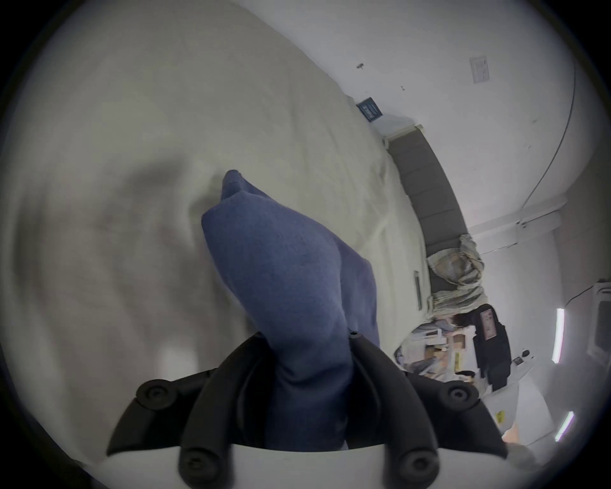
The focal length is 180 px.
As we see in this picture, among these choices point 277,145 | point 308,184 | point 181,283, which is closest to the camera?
point 181,283

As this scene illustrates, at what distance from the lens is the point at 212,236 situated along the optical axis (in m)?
0.081

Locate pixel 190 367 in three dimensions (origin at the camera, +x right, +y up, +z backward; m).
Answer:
(-0.072, -0.076, -0.080)

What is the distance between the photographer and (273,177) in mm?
174

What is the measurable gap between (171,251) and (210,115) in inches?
5.11

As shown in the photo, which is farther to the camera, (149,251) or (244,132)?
(244,132)

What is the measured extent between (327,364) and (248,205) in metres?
0.082

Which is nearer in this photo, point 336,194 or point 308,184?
point 308,184

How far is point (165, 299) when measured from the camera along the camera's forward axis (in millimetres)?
83

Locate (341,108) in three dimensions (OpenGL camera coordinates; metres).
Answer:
(0.124, 0.468, -0.498)

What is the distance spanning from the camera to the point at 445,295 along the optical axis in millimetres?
684

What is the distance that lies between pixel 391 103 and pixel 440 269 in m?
1.035

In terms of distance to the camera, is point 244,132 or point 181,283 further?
point 244,132

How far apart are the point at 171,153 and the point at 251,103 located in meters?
0.131

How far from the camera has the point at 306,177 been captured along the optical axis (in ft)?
0.723

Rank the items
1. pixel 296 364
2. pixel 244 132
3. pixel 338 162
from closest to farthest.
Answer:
pixel 296 364 → pixel 244 132 → pixel 338 162

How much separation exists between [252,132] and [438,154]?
1802 millimetres

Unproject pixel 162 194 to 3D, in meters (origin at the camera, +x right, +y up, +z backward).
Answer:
(-0.094, 0.033, -0.092)

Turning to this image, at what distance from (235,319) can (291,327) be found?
62 mm

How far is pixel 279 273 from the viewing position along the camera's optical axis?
0.257 feet

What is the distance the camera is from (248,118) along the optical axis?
0.163 m

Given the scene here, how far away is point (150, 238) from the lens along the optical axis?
0.271 feet

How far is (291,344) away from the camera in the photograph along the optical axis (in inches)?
2.89
